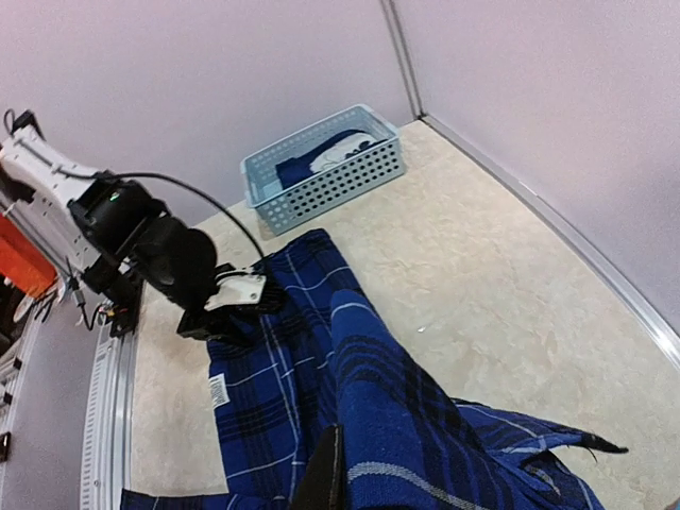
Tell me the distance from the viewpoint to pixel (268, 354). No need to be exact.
47 centimetres
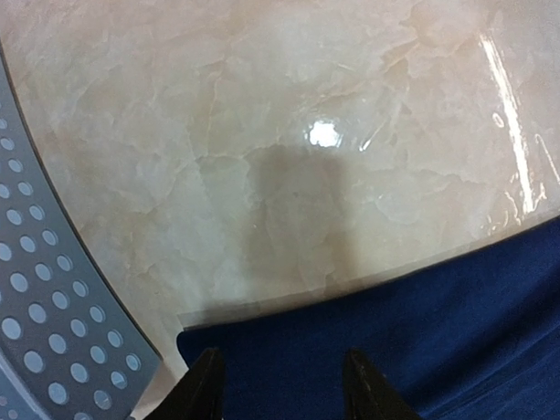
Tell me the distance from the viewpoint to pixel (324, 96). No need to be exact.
13 centimetres
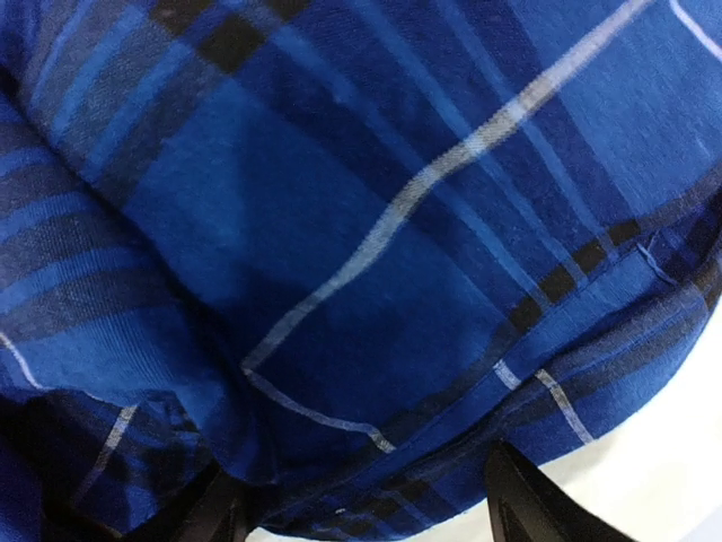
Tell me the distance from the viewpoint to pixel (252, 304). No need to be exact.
6 centimetres
